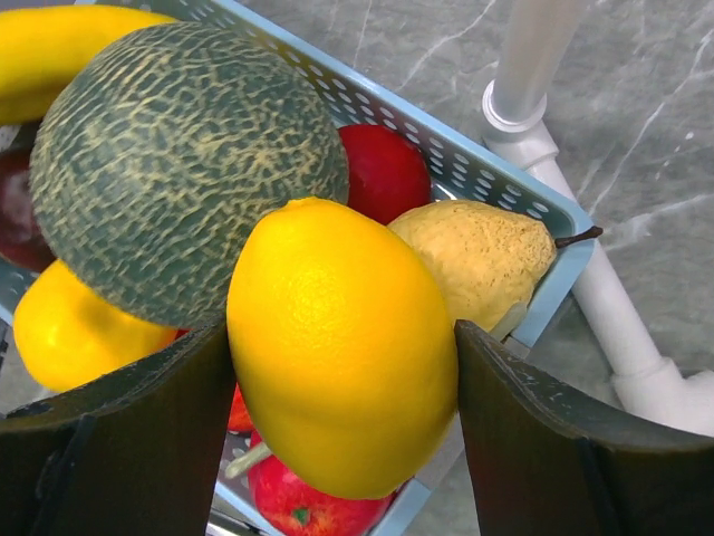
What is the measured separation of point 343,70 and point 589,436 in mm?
209

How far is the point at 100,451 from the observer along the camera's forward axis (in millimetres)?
70

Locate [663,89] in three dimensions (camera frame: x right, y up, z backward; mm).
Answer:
(184, 107, -282)

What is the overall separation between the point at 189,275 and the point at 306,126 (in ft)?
0.21

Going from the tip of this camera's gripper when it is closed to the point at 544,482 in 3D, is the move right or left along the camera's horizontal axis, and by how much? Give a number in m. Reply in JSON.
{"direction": "right", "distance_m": 0.031}

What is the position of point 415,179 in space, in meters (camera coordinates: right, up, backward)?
(0.030, 0.046, -0.248)

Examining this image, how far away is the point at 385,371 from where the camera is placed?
118 mm

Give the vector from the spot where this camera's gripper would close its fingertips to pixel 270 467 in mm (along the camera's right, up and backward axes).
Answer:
(-36, -69, -61)

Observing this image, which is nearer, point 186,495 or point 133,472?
point 133,472

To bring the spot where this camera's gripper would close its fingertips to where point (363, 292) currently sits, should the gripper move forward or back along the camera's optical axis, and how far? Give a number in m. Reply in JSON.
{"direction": "back", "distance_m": 0.030}

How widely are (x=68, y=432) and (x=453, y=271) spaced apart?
0.15 m

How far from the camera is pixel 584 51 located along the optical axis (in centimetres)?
29.2

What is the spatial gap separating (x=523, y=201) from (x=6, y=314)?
280 millimetres

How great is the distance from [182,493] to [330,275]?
0.06 metres

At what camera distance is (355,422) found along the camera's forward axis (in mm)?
119

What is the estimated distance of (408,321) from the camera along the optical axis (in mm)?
122

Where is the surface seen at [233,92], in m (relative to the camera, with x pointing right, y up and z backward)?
(-0.039, 0.056, -0.154)

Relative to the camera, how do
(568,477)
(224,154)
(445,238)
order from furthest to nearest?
(445,238)
(224,154)
(568,477)

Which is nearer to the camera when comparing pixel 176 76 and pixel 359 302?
pixel 359 302

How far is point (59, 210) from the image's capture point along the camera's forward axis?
0.15 meters

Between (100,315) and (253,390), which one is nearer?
(253,390)

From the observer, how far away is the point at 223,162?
15.0 centimetres

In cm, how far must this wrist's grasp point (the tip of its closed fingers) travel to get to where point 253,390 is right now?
3.6

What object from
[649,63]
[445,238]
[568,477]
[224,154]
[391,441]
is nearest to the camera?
[568,477]

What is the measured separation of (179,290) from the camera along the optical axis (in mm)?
162

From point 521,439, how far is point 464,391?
0.151ft

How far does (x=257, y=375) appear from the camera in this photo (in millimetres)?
123
